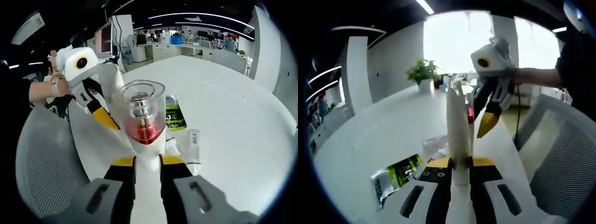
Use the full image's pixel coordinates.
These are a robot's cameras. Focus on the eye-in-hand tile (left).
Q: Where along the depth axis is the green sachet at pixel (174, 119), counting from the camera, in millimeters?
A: 260
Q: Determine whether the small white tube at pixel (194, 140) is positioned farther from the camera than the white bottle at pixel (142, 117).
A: yep
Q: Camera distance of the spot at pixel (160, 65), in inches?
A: 25.9
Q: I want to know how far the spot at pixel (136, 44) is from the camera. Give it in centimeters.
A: 293.6
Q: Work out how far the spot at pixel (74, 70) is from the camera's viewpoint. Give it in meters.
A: 0.126
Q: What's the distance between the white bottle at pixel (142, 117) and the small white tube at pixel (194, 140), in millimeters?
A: 148
